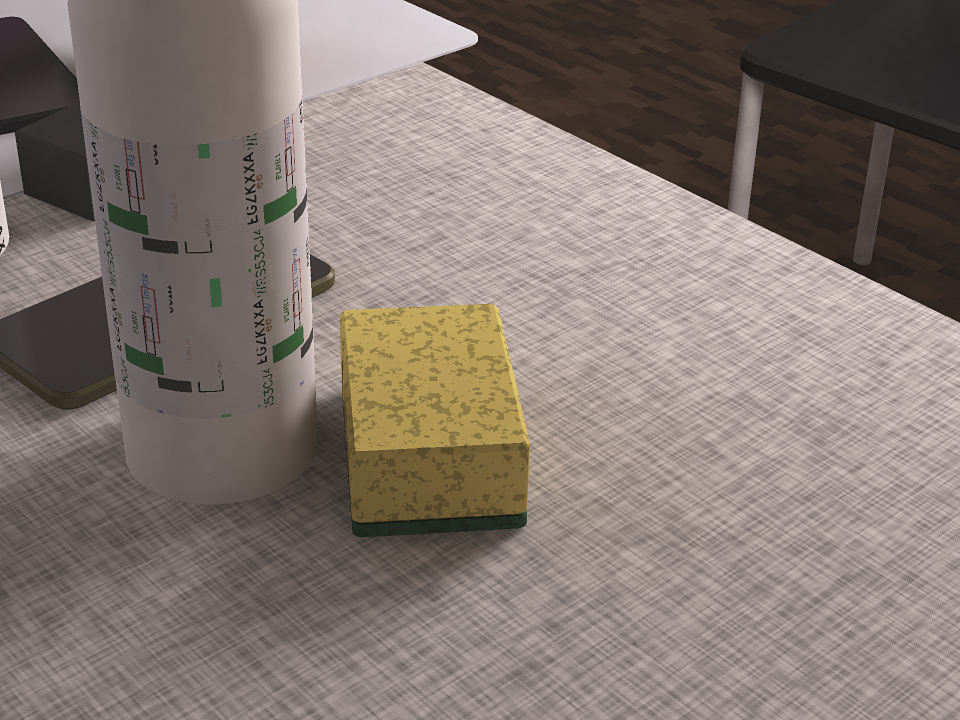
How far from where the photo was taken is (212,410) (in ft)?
1.933

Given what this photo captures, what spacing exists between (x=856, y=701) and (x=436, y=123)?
0.462 m

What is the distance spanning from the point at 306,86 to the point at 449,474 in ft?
1.342

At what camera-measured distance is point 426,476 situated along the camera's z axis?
1.919 ft

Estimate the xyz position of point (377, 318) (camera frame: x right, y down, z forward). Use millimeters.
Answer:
(-41, -17, 653)

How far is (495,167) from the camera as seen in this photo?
85.3 centimetres

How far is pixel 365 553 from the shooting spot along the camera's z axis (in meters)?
0.591

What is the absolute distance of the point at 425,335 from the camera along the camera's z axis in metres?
0.643

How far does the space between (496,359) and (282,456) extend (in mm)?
90

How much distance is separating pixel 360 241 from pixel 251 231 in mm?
230

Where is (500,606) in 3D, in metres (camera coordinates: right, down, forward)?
(0.007, 0.087, 0.568)

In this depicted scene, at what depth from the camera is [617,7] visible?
342.0 cm

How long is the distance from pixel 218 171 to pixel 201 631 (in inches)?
6.18

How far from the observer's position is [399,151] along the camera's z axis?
86.7 cm

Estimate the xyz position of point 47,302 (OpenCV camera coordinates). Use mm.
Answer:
(-191, -25, 717)

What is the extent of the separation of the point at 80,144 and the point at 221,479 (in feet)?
0.822

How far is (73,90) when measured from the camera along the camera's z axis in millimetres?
902

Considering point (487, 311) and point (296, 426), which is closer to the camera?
point (296, 426)

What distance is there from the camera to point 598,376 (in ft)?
2.264

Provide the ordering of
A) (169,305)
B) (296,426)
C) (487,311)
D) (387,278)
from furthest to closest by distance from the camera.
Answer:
(387,278), (487,311), (296,426), (169,305)

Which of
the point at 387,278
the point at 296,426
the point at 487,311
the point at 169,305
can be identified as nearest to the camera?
the point at 169,305

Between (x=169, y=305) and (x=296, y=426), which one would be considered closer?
(x=169, y=305)
